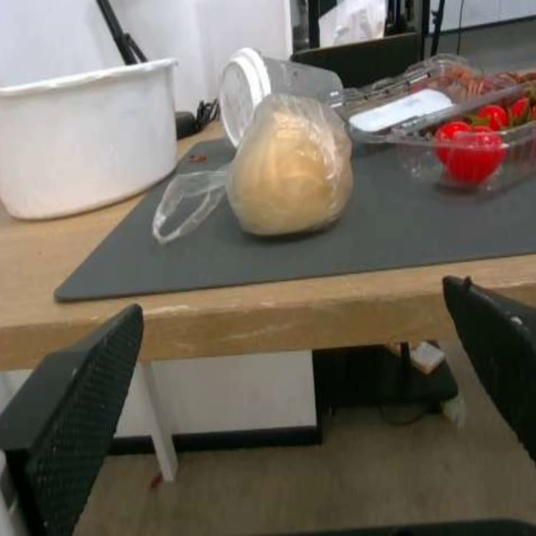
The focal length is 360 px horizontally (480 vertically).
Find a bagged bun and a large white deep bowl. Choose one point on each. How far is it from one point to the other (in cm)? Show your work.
Bagged bun: at (289, 184), depth ≈ 21.5 cm
Large white deep bowl: at (71, 144), depth ≈ 32.1 cm
Offset across the image ≈ 19.2 cm
Depth offset = 32.1 − 21.5 = 10.6 cm
Total distance = √(offset across the image² + depth offset²) = √(19.2² + 10.6²) = 21.9 cm
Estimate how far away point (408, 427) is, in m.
1.107
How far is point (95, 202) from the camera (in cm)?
35.2
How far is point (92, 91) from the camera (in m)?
0.312
